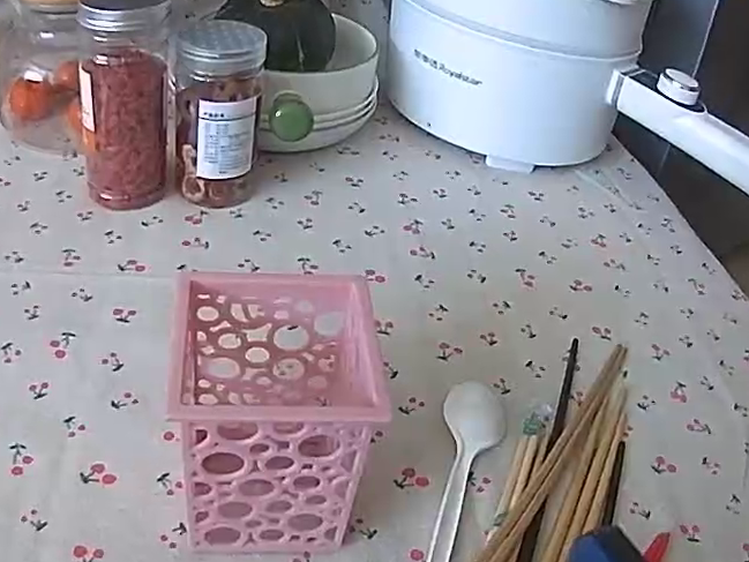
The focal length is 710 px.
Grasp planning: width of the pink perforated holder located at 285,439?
7.3 cm.
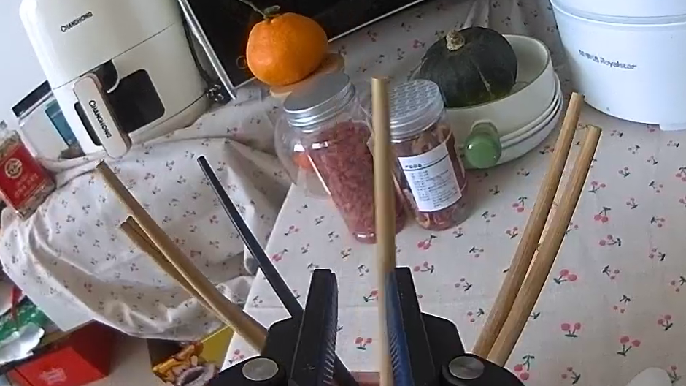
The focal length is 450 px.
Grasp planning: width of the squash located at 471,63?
9.5 cm.
